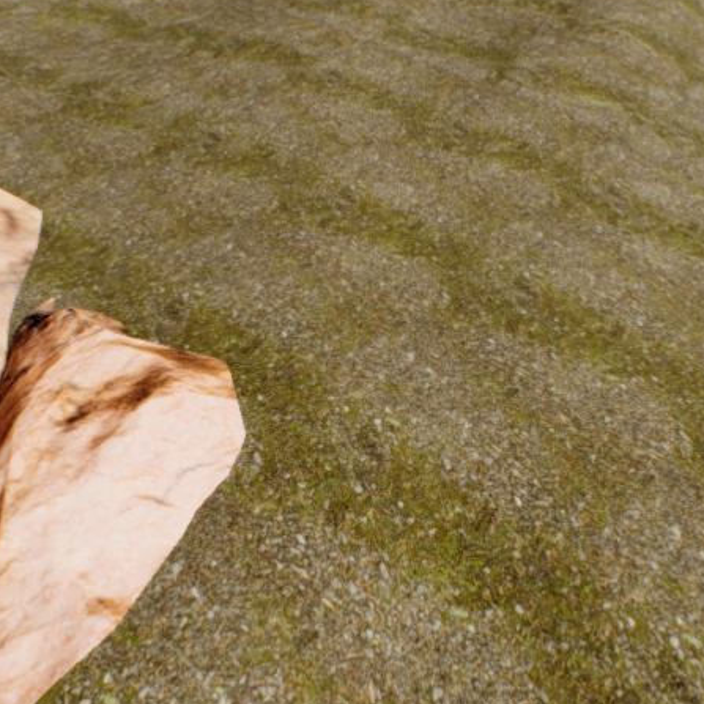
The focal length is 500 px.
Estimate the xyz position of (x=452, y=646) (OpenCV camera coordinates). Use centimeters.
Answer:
(77, 224, 356)

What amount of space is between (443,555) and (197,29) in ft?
45.1

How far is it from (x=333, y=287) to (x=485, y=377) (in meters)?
2.19

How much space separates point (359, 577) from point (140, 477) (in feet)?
6.60

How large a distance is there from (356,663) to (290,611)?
0.61 m

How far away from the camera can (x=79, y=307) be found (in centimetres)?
643

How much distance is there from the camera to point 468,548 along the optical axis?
13.3 feet

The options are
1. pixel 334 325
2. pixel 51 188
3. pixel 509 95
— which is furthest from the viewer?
pixel 509 95

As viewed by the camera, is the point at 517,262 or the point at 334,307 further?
the point at 517,262

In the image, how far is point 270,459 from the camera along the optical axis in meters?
4.54

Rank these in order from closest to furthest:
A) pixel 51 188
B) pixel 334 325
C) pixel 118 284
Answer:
1. pixel 334 325
2. pixel 118 284
3. pixel 51 188

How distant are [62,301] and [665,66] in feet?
41.6

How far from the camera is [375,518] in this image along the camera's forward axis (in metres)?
4.19

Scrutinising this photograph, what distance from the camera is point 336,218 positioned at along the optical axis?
738cm

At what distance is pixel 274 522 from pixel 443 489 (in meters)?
1.52

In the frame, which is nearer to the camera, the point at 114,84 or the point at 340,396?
the point at 340,396

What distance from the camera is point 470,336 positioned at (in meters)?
5.75

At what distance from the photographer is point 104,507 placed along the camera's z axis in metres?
4.06

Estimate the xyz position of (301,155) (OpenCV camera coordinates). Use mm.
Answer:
(-777, -3131, 8687)

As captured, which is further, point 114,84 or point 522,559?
point 114,84

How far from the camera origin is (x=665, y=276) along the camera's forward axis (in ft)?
21.9

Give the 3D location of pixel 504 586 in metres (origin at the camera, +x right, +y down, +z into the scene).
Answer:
(1.25, 1.92, 3.84)

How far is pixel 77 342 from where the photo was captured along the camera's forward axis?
17.2 feet
